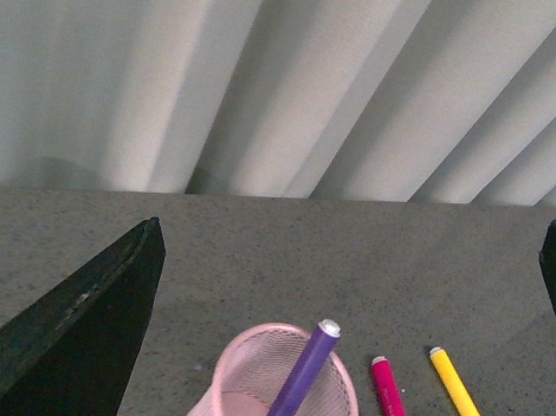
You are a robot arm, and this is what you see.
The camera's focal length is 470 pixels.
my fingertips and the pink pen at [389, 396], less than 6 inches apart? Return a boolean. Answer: False
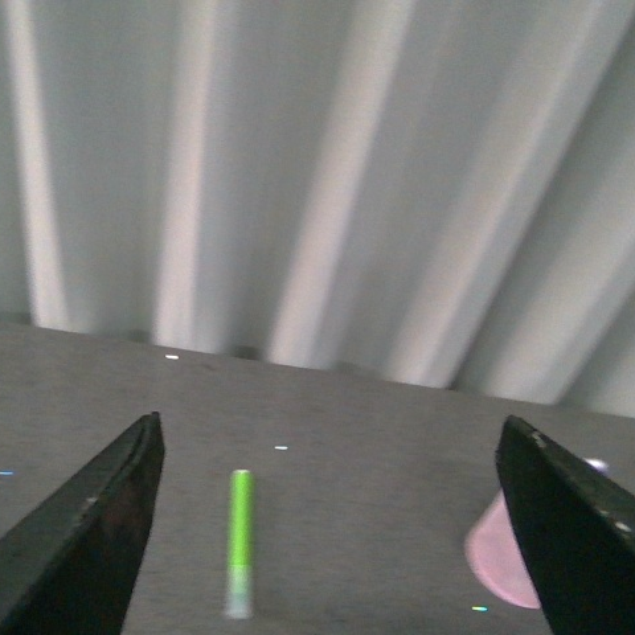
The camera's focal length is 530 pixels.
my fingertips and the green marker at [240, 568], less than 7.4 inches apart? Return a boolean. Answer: False
